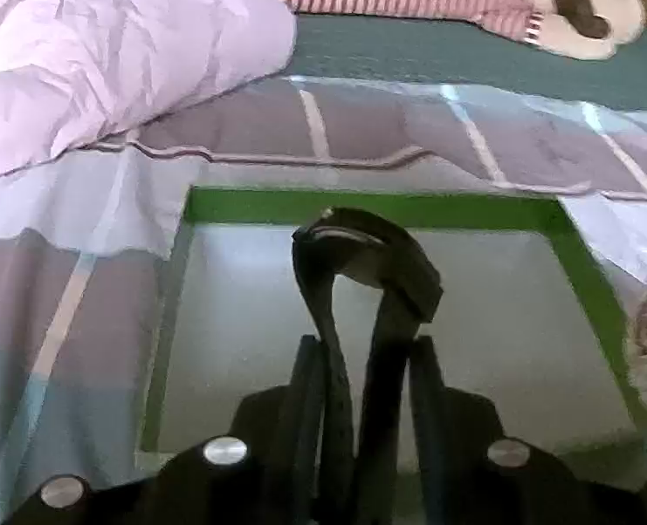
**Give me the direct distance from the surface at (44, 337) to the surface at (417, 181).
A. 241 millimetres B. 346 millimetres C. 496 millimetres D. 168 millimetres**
B.

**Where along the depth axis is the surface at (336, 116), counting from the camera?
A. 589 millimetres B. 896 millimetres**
A.

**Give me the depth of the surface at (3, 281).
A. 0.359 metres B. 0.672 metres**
A.

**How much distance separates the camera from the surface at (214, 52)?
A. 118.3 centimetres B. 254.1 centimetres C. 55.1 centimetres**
C.

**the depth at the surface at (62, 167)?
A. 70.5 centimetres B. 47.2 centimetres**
B.

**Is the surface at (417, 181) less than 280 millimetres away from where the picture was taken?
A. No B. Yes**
A.

